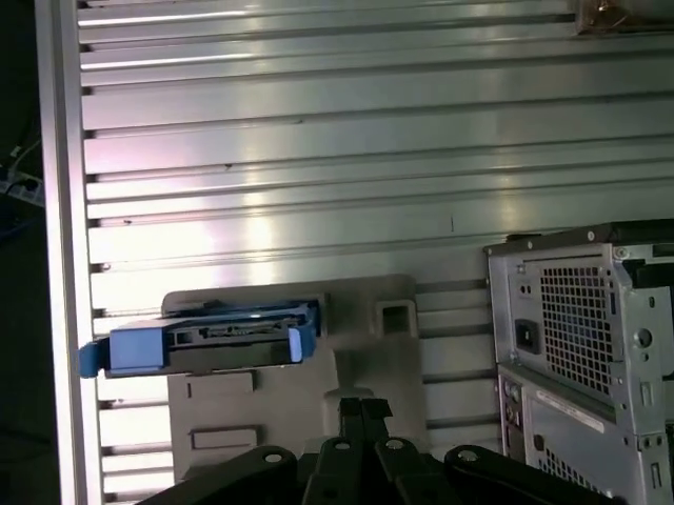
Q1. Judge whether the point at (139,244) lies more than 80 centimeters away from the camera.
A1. No

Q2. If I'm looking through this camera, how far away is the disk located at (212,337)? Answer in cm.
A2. 21.3

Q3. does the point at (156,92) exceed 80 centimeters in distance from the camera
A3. No

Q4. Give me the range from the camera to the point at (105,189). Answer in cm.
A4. 37.2

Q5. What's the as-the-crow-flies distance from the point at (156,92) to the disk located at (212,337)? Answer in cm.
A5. 27.1

